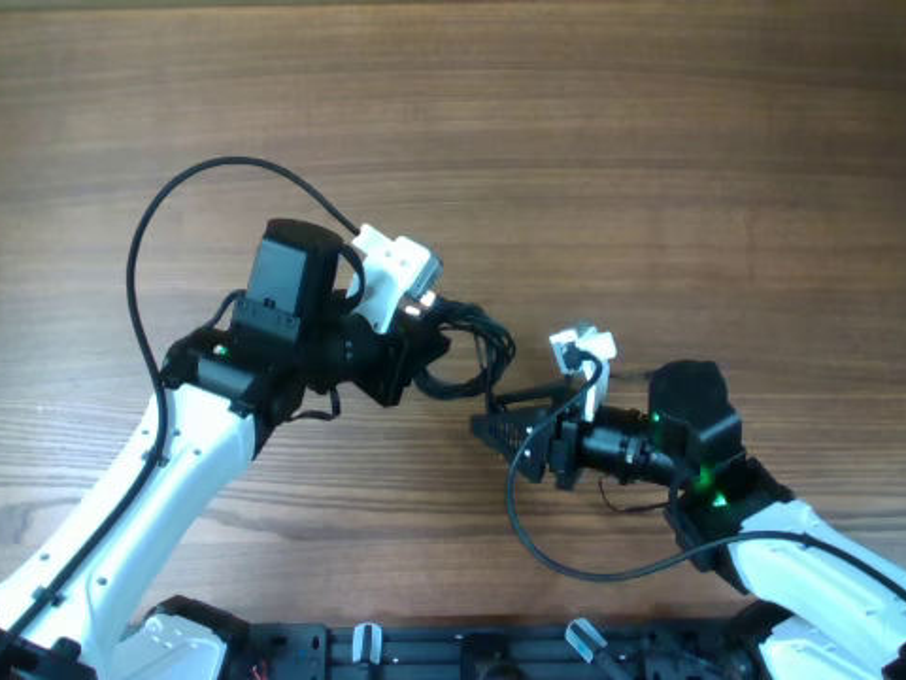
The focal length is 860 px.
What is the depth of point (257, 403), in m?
0.546
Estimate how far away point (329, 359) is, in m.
0.659
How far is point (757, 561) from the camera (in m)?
0.604
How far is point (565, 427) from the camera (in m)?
0.700
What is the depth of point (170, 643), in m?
0.627
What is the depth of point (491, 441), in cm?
75.1
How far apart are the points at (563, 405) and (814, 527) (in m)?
0.217
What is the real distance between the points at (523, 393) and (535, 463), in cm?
8.6
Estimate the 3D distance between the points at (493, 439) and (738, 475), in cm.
20.3
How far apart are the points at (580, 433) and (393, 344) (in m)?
0.172
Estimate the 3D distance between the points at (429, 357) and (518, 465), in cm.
12.3
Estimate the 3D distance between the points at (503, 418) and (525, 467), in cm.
4.6
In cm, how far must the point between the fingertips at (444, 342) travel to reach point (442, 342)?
1.3
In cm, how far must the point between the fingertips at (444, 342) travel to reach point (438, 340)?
2.0
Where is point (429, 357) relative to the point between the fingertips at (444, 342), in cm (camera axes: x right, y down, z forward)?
-1.3, 1.3, -1.9
